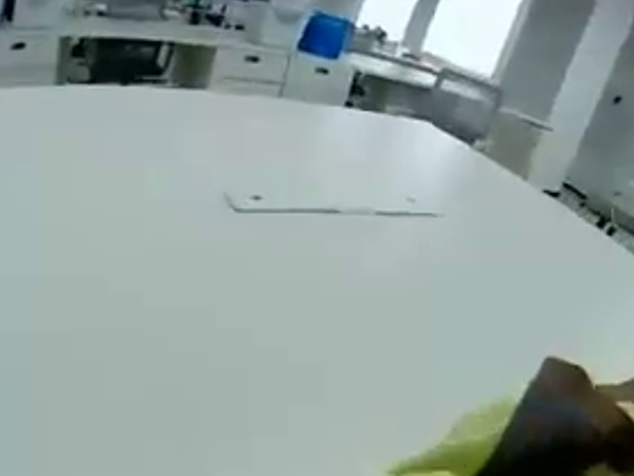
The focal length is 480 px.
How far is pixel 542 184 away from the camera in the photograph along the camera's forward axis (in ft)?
14.704

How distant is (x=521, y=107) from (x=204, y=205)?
4.555m

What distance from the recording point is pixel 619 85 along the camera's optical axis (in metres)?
4.439

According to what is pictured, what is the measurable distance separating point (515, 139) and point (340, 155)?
360.9 cm

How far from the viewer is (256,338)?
12.99 inches

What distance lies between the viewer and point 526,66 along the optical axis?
4284mm

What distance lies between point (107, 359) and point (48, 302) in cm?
7.8

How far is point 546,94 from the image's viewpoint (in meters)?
4.087

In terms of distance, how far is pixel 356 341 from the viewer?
0.352 m

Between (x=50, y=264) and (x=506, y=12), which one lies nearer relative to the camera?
(x=50, y=264)

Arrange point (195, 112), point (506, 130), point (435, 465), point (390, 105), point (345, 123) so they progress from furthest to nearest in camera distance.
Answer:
point (506, 130) → point (390, 105) → point (345, 123) → point (195, 112) → point (435, 465)

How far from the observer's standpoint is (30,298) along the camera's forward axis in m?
0.309

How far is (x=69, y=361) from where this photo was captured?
26.7cm

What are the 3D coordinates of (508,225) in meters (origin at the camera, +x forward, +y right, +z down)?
(0.703, 0.294, -0.025)

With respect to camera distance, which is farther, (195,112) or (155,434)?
(195,112)

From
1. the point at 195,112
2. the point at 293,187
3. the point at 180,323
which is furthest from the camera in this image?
the point at 195,112

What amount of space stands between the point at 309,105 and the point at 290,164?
1.624ft

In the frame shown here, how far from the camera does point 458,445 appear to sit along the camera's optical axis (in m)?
0.234

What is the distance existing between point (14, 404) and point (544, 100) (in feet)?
15.574

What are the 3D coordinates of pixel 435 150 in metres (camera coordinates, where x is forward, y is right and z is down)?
(1.030, 0.256, -0.198)

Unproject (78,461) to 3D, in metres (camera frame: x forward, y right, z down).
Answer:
(0.207, -0.130, 0.106)

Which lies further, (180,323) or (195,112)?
(195,112)

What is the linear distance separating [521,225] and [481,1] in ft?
19.598
